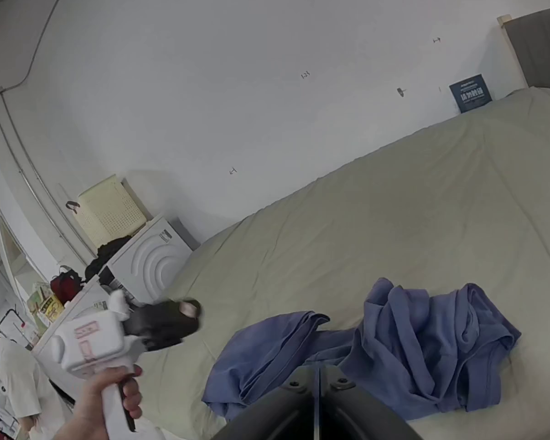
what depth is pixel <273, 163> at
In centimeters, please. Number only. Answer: 137
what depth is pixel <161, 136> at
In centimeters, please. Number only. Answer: 154
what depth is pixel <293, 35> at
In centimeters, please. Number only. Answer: 102
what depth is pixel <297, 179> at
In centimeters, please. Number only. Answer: 137
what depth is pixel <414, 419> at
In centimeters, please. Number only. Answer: 16
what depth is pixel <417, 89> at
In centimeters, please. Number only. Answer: 95
